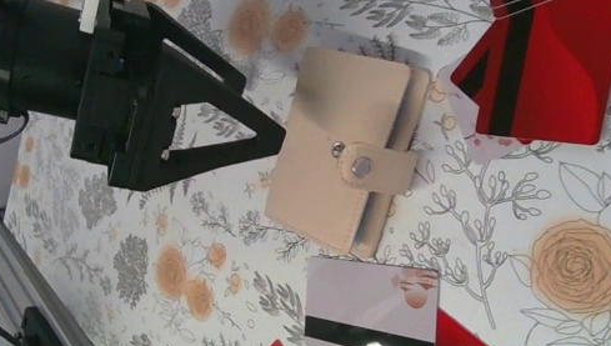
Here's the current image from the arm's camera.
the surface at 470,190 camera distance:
10.4 inches
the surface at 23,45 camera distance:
9.6 inches
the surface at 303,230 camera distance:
12.0 inches
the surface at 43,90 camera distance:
10.0 inches
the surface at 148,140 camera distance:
9.5 inches
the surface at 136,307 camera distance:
17.4 inches
